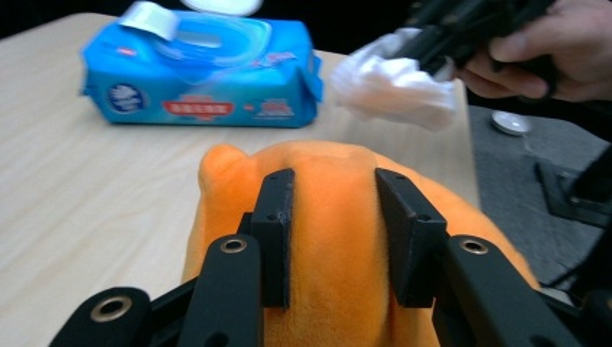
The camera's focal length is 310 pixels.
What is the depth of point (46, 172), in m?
0.245
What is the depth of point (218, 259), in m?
0.064
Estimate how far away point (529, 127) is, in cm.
141.5
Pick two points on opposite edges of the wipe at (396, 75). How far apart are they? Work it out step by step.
True size ≈ 5.0 cm
Opposite edges: (388, 119), (405, 27)
Apparent size = √((405 − 388)² + (119 − 27)²) = 94 px
